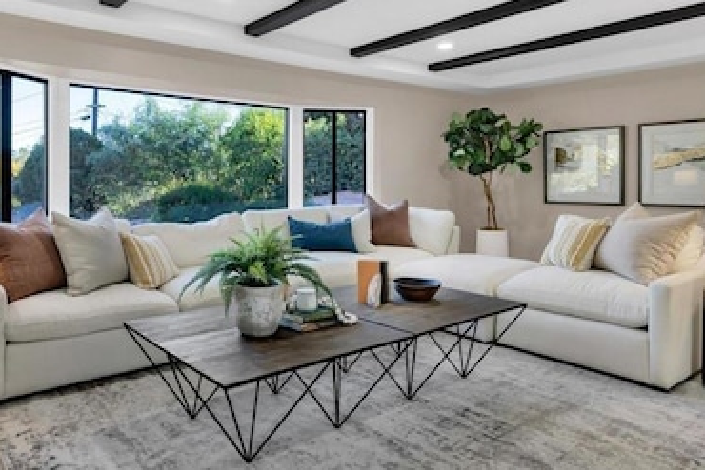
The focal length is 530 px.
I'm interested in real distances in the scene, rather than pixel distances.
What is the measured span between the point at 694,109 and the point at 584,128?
100 centimetres

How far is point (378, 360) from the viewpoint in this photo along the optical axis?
3.13 meters

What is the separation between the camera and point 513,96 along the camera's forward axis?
6.59 metres

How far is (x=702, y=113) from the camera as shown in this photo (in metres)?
5.25

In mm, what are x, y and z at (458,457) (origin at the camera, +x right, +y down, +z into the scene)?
(424, 915, 2350)

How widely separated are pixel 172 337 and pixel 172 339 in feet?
0.09

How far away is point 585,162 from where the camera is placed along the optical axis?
6.01 m

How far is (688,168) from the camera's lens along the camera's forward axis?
5335 mm

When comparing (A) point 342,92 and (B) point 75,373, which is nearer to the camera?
(B) point 75,373

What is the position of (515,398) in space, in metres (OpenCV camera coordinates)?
(0.84, 0.85, 2.98)

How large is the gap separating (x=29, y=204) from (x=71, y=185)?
338mm

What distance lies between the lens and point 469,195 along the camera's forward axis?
6.93 metres

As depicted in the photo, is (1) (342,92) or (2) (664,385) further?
(1) (342,92)

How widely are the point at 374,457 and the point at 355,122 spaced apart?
425 cm

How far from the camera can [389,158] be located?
6.08 meters

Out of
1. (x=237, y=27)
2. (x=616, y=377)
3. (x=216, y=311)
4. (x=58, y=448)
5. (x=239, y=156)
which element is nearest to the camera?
(x=58, y=448)

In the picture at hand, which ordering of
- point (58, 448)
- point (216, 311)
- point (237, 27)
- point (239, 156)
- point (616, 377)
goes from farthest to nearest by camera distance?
point (239, 156)
point (237, 27)
point (616, 377)
point (216, 311)
point (58, 448)

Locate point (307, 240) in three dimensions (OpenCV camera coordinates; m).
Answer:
(-0.42, 0.04, 4.72)

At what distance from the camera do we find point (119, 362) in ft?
9.90

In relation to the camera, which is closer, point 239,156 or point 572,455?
point 572,455

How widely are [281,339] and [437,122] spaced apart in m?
4.77

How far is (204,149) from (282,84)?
101cm

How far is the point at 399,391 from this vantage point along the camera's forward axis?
2998 millimetres
